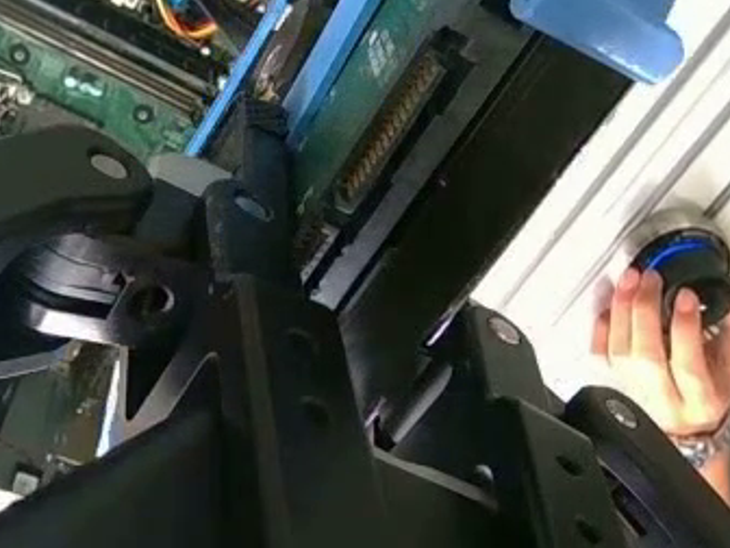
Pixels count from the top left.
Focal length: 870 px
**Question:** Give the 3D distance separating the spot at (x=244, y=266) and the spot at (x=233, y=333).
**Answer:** Estimated: 0.8 in.

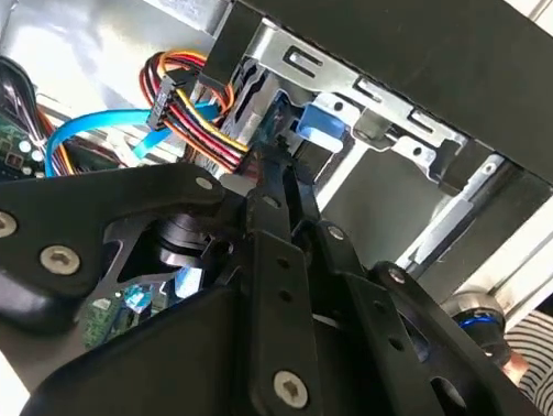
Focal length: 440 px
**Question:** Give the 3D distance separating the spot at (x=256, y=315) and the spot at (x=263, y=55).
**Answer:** Estimated: 3.3 in.

